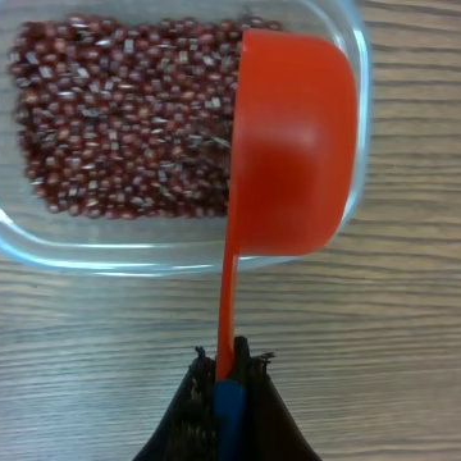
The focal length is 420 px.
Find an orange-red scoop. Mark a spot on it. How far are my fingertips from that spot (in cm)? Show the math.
Where the fingertips would meet: at (237, 381), depth: about 9.5 cm
Orange-red scoop: at (293, 141), depth: about 9.1 cm
Forward = object depth - fingertip depth = 9.1 - 9.5 = -0.4 cm
Right of the fingertips: about 1.2 cm
Down from the fingertips: about -5.4 cm
Distance = sqrt(forward^2 + right^2 + down^2) = sqrt((-0.4)^2 + 1.2^2 + (-5.4)^2) = 5.5 cm
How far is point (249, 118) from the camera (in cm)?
9.0
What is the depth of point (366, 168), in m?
0.243
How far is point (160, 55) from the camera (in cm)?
18.7
